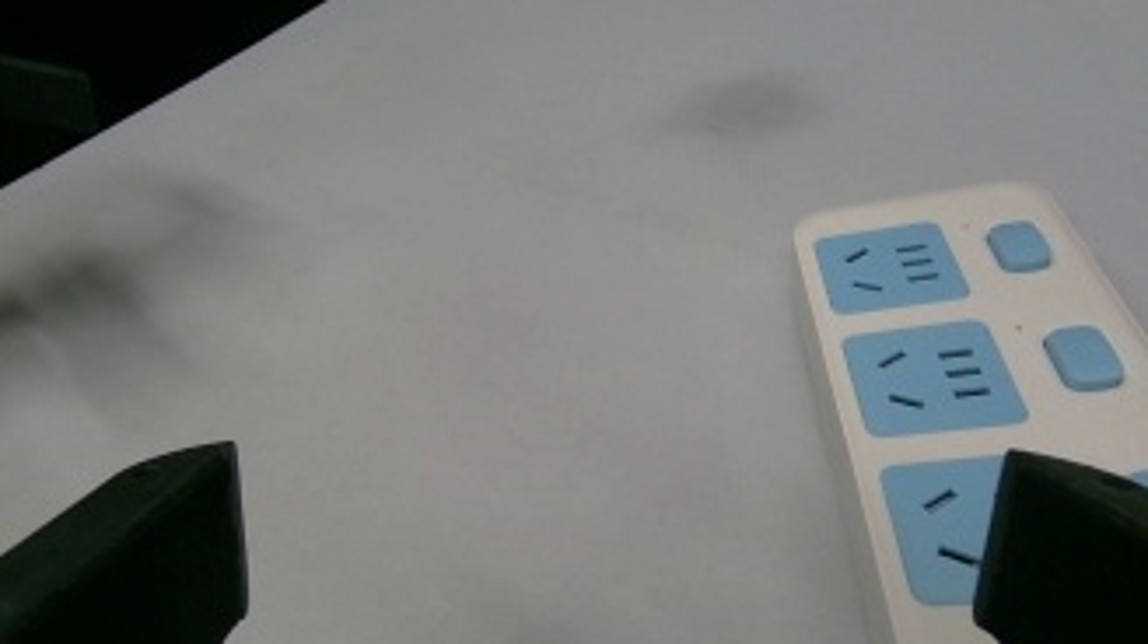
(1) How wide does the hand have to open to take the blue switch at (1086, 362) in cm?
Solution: 1.4 cm
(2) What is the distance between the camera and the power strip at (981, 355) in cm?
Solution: 18.2 cm
